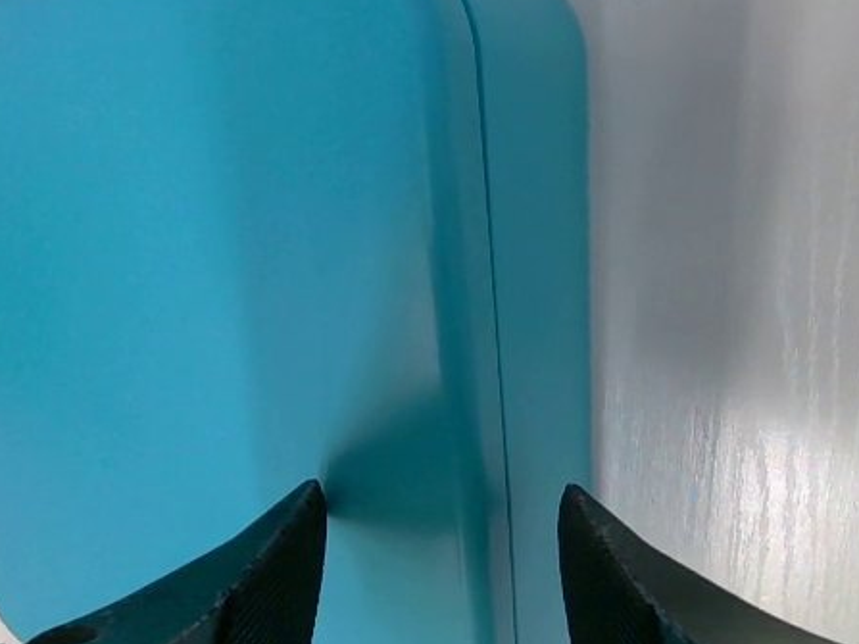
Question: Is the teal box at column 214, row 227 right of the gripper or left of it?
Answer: Looks like left.

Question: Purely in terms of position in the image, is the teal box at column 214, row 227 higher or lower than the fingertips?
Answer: The teal box at column 214, row 227 is higher in the image.

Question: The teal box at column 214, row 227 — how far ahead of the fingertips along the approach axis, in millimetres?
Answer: Looks like 30 millimetres.

